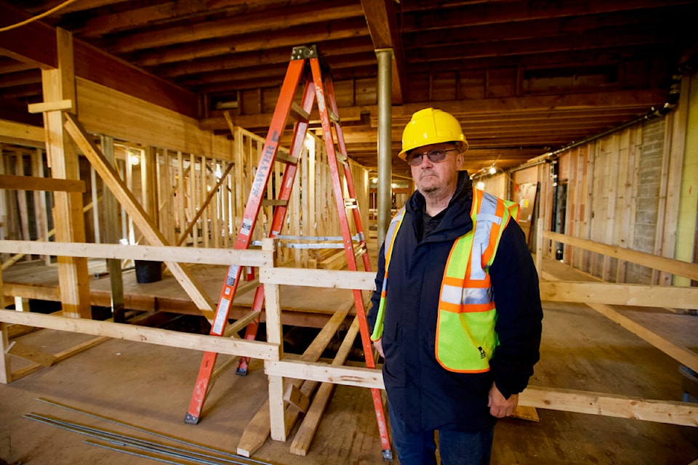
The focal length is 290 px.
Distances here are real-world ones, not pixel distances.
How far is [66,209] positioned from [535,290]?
4.60 m

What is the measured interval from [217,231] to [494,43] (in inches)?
228

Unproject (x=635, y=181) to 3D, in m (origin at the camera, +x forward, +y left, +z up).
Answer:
(5.26, -5.10, 0.91)

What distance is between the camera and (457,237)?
1.13m

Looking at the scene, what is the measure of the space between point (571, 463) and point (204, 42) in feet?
17.8

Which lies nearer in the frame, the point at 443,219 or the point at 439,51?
the point at 443,219

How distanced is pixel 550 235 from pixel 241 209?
5400 millimetres

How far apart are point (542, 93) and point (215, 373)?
5.52 metres

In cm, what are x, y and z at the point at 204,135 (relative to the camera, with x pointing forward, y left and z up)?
(579, 283, 191)

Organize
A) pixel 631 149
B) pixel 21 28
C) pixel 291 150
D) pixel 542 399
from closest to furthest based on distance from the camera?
pixel 542 399
pixel 291 150
pixel 21 28
pixel 631 149

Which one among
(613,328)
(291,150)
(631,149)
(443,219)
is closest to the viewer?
(443,219)

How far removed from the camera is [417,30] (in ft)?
11.5

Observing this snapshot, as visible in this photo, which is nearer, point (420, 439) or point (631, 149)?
point (420, 439)

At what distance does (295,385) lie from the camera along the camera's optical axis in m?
2.35

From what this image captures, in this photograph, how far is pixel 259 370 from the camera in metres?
2.87

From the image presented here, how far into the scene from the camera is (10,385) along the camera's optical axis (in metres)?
2.52

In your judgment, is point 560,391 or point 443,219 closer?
point 443,219

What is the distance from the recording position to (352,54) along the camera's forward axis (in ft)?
13.3

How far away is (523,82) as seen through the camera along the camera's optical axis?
450 cm

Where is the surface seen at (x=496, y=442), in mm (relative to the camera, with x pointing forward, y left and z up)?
(1996, -1002, -1425)

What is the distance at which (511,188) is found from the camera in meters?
11.4

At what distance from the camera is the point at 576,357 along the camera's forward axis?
10.0 feet

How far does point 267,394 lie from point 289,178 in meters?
1.84
